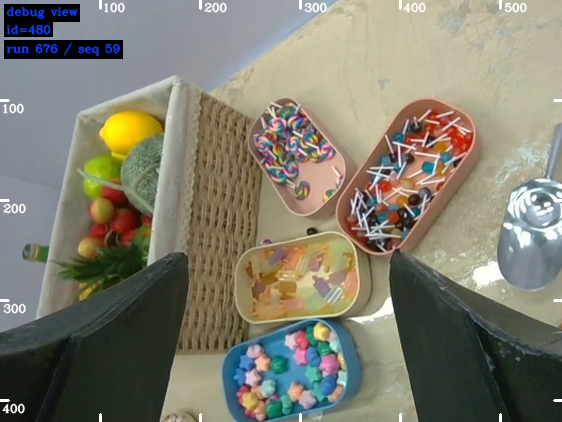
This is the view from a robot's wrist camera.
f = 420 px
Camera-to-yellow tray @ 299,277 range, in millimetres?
Approx. 564 mm
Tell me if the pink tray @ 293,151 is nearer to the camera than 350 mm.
Nope
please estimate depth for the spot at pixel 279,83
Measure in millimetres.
Approx. 678 mm
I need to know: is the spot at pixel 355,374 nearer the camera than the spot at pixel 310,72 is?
Yep
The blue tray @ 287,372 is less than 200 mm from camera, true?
Nope
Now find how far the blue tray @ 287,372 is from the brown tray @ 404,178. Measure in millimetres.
Approx. 291 mm
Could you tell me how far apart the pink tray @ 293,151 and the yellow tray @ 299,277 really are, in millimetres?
Approx. 178 mm
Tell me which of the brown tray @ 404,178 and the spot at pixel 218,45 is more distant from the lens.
The spot at pixel 218,45
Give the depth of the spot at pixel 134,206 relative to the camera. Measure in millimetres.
Approx. 589 mm
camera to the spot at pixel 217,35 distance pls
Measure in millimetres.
Approx. 688 mm
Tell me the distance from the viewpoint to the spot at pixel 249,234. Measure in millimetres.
Approx. 624 mm
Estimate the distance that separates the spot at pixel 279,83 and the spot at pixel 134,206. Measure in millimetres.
Approx. 298 mm
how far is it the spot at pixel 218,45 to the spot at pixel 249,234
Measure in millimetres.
Approx. 330 mm
